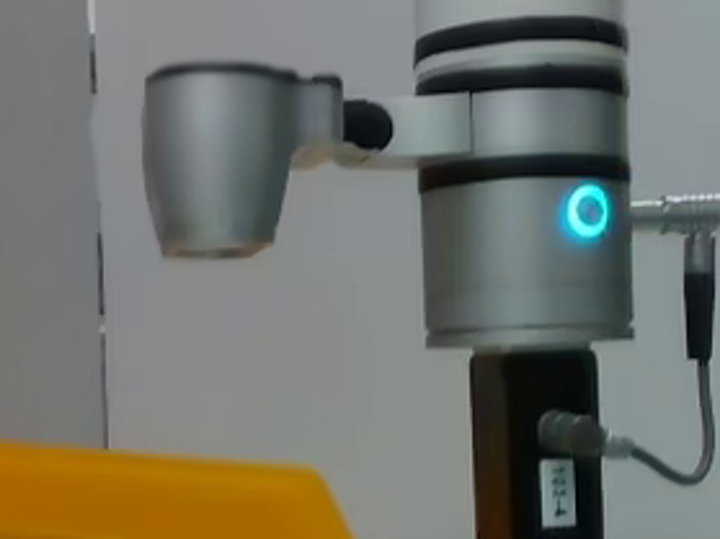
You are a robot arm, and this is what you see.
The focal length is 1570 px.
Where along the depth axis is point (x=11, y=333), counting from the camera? Roughly 84 centimeters.
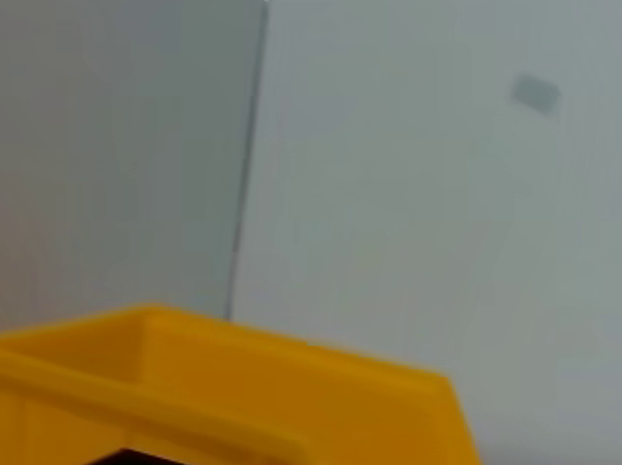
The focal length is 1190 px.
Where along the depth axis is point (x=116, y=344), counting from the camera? Roughly 62 centimeters.
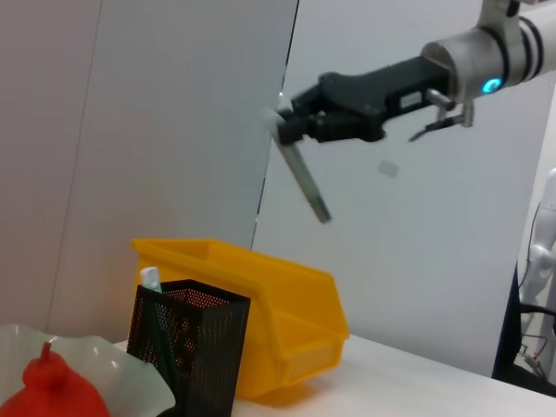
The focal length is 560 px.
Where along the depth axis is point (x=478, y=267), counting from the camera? Roughly 83 centimeters.
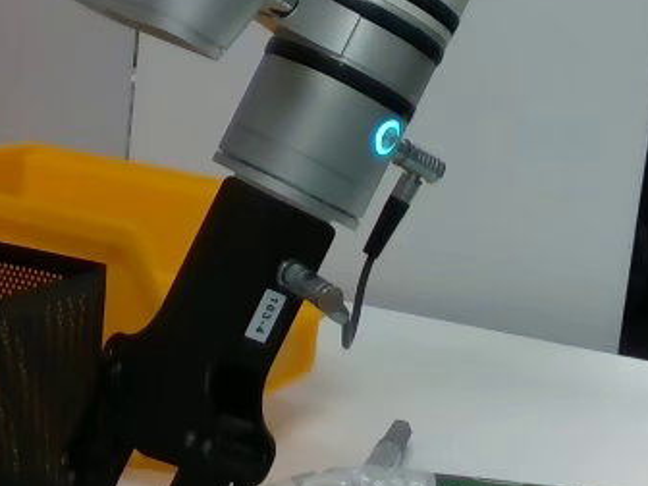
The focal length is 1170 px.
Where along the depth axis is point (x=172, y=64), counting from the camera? Roughly 91 centimeters.
